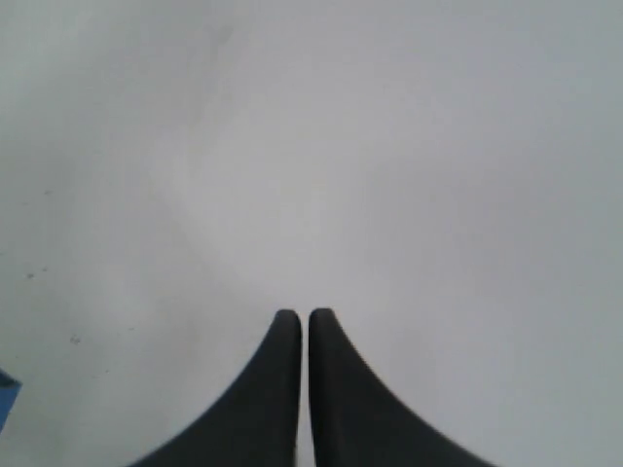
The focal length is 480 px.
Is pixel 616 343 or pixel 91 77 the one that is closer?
pixel 616 343

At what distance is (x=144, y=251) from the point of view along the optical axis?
753 mm

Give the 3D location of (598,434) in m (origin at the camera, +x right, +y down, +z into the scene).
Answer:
(0.360, 0.277, 0.605)

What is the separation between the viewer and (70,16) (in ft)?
2.501

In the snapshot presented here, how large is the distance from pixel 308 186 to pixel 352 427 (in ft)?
2.044

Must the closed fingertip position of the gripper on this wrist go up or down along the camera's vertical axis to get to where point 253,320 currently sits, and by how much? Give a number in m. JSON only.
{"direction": "down", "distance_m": 0.127}

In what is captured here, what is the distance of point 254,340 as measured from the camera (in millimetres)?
710

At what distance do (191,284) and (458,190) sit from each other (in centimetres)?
41.6

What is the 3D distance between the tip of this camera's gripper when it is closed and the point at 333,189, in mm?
565

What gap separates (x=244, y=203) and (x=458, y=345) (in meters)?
0.355

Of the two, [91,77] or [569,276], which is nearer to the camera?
[569,276]

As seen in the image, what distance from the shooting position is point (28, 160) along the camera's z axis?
777 mm

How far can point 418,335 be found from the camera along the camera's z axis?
2.142 feet

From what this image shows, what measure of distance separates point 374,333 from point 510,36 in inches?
17.26

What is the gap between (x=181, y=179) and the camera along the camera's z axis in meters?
0.726

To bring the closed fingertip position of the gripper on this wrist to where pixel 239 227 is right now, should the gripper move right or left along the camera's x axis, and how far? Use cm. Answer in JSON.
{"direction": "left", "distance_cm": 10.3}

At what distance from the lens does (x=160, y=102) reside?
0.731 m

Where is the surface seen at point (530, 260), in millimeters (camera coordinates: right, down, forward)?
(286, 61, 629)

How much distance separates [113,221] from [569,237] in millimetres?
659

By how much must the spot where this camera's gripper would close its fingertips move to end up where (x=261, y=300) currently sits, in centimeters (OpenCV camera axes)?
(-7.1, 9.6, 58.6)

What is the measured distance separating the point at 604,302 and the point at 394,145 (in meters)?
0.332

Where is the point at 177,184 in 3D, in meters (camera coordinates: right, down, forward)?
(-0.200, -0.044, 0.727)

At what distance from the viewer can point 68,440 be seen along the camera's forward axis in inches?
29.86

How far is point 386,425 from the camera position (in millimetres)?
69
